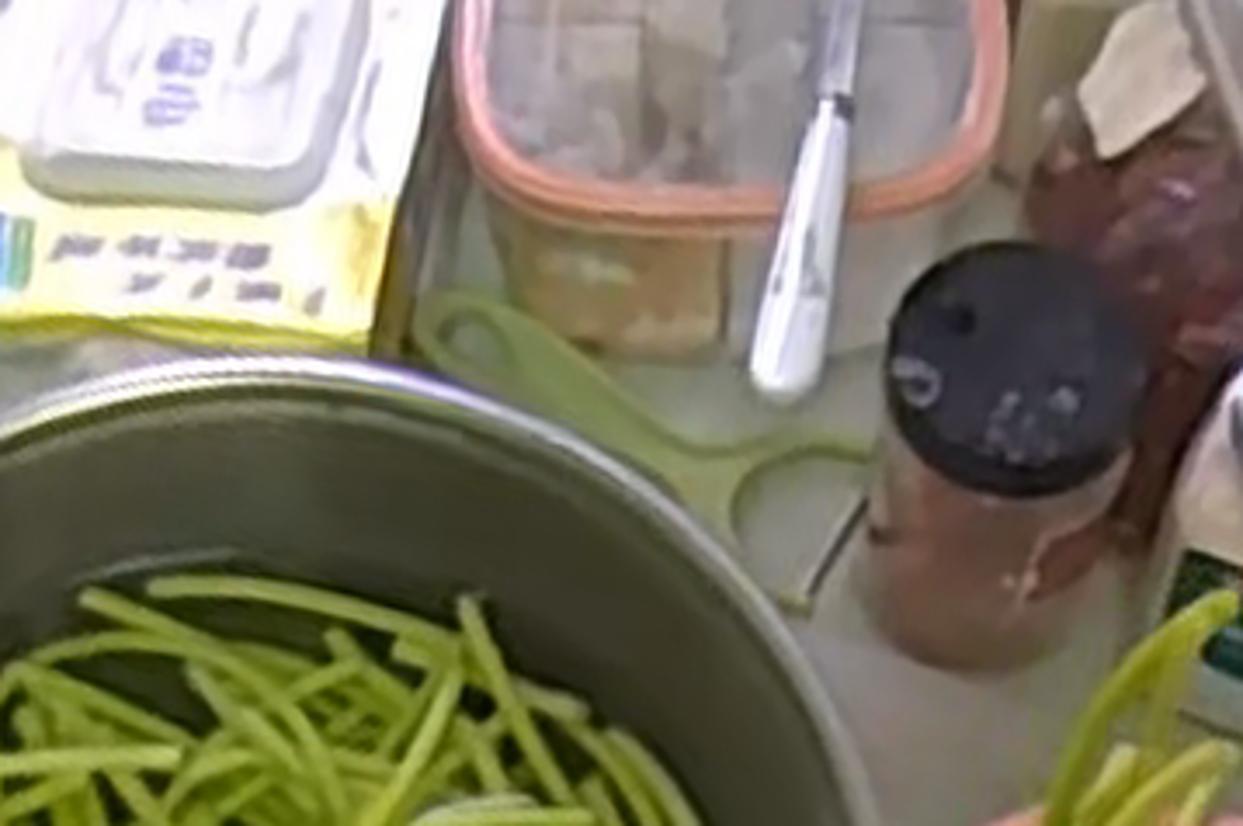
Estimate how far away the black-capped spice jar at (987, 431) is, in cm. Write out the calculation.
Endpoints: (1042, 243), (948, 671)
Real size ≈ 10.4 cm
Size in the image = √((1042 − 948)² + (671 − 243)²) = 438 px
Focal length ≈ 2650 px
Distance from the camera = focal length × real size ÷ size in the image = 2650 × 10.4 ÷ 438 = 62.9 cm
